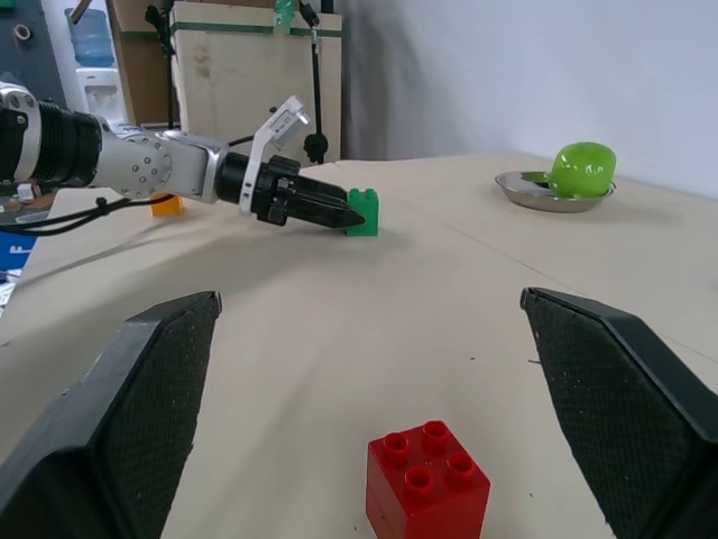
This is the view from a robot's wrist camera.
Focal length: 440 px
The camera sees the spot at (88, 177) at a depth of 341 millimeters.
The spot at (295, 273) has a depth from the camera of 370 millimeters.
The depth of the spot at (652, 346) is 69 millimeters.
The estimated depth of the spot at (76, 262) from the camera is 382 millimeters.
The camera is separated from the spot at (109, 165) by 347 millimeters.
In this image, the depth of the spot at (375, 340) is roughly 281 millimeters.
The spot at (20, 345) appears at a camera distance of 273 millimeters.
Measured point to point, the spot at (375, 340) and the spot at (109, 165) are 252 millimeters apart.
